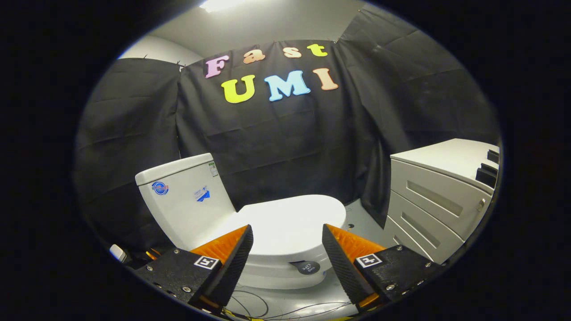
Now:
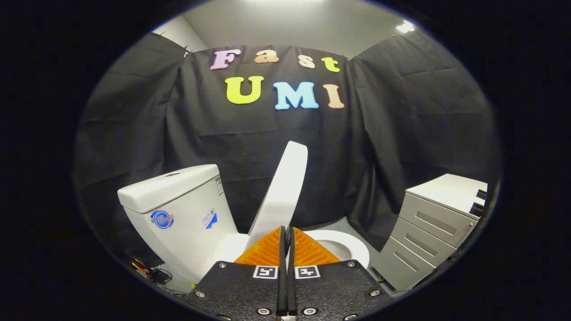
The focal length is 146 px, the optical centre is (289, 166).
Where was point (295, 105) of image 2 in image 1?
[287, 94]
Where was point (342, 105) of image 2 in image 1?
[336, 85]
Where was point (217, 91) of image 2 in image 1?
[216, 95]
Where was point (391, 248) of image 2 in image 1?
[390, 231]
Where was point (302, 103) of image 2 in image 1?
[294, 91]
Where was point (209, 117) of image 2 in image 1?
[214, 119]
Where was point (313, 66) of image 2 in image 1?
[299, 55]
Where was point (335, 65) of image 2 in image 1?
[322, 50]
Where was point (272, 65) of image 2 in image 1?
[260, 63]
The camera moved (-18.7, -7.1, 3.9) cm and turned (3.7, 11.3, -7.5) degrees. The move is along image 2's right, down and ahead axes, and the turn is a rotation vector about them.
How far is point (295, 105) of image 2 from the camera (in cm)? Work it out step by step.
Same point in image 1: (287, 94)
Lens distortion: too large to triangulate
Estimated depth ≈ 106.4 cm
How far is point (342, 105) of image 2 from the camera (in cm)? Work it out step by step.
Same point in image 1: (336, 85)
Lens distortion: too large to triangulate
Estimated depth ≈ 115.3 cm
